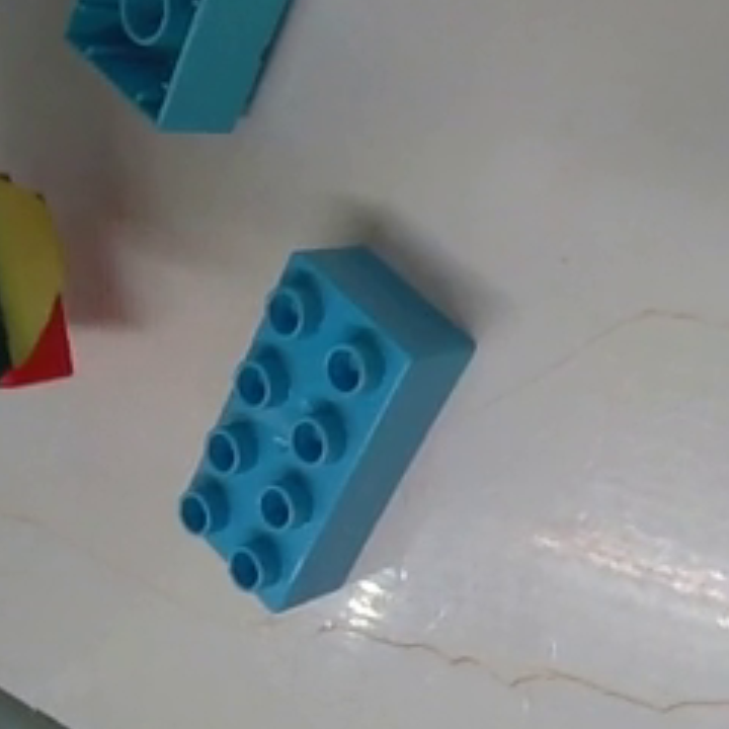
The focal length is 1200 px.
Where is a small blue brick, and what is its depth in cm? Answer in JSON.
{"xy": [341, 384], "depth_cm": 20.5}
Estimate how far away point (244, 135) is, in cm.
23.4
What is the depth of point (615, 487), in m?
0.201
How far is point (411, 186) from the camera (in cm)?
21.3
